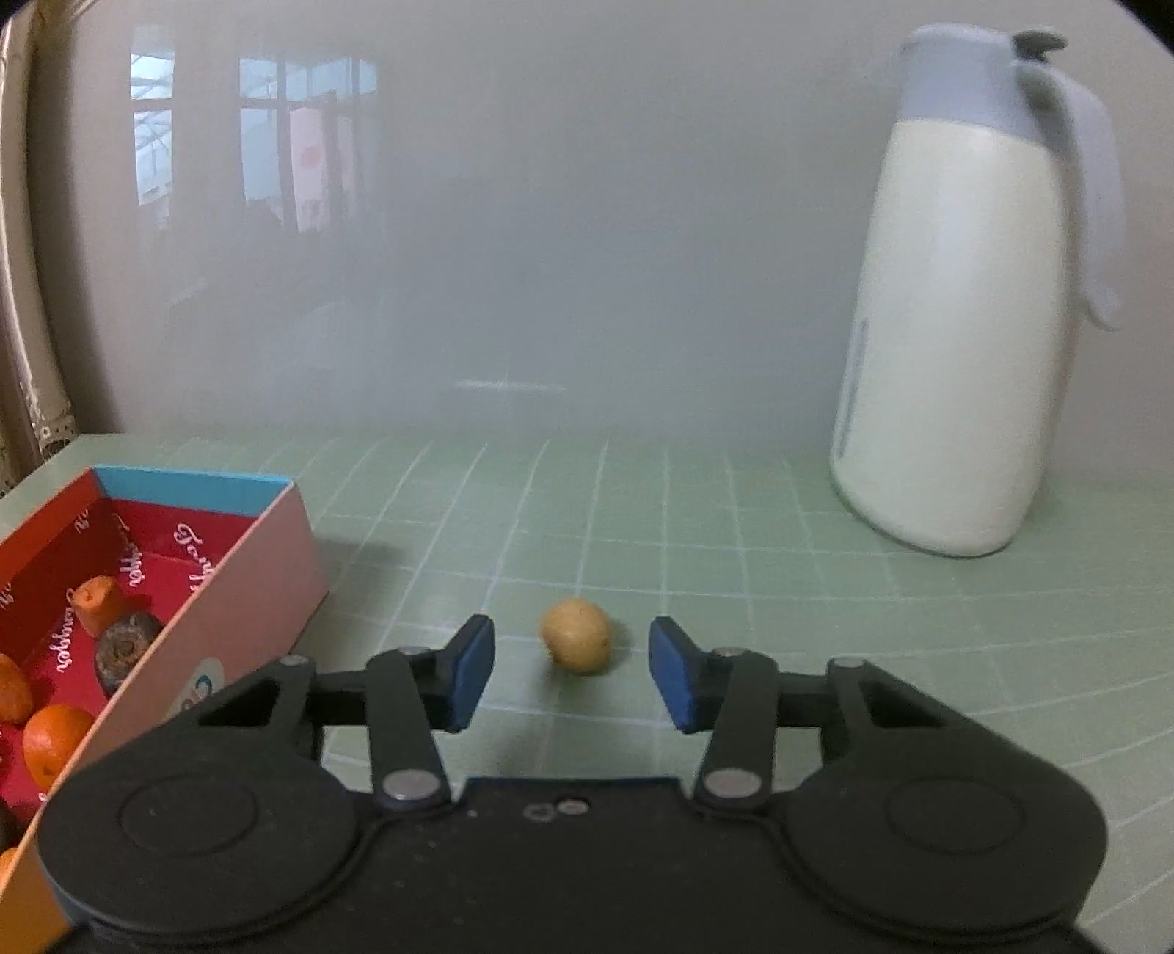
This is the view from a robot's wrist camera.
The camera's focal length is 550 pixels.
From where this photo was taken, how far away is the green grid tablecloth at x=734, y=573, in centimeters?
About 23.4 centimeters.
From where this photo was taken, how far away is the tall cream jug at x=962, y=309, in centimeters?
About 18.0 centimeters.
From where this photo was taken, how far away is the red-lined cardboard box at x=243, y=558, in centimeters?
About 16.4 centimeters.
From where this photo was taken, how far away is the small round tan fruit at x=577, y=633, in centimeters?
About 18.0 centimeters.
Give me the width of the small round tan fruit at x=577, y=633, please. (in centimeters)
About 2.9 centimeters.
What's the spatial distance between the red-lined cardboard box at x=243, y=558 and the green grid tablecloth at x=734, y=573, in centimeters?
About 19.8 centimeters.
